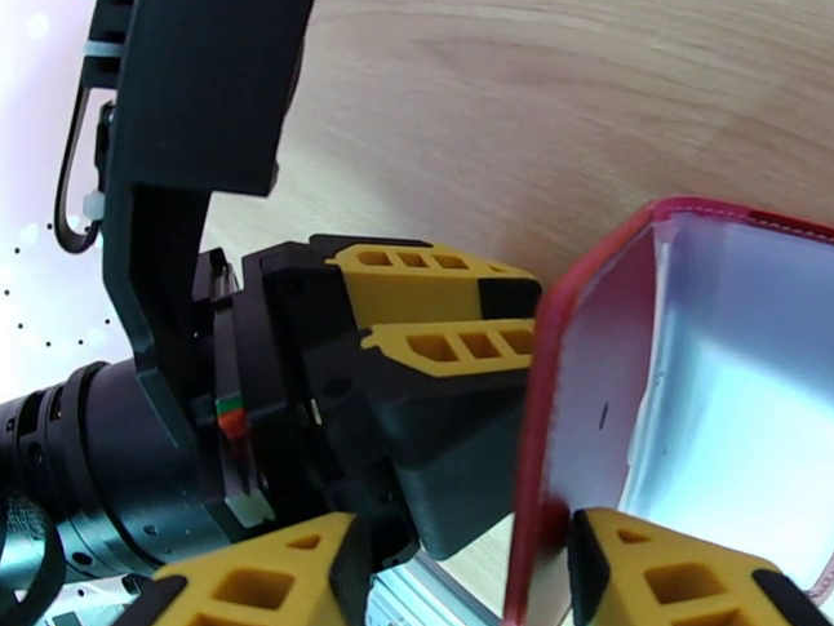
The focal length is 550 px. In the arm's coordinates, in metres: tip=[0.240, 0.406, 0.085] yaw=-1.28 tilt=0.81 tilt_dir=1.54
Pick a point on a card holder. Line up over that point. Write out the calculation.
Card holder: at (736, 360)
Where the gripper would land: (660, 395)
Offset right in the image ≈ 0.020 m
Offset up in the image ≈ 0.016 m
Image right, in the arm's axes = (cos(yaw), sin(yaw)) = (cos(-1.28), sin(-1.28)) = (0.287, -0.958)
Image up, in the arm's axes = (-sin(yaw), cos(yaw)) = (0.958, 0.287)
Move = offset right × image right + offset up × image up = 0.020 × (0.287, -0.958) + 0.016 × (0.958, 0.287) = (0.021, -0.015) m
Target = tip + move = (0.240, 0.406) + (0.021, -0.015) = (0.261, 0.391) m
Distance to move = √(0.021² + (-0.015)²) = 0.026 m
Already lined up (within 0.02 m)? 0.026 ≥ 0.02, so no
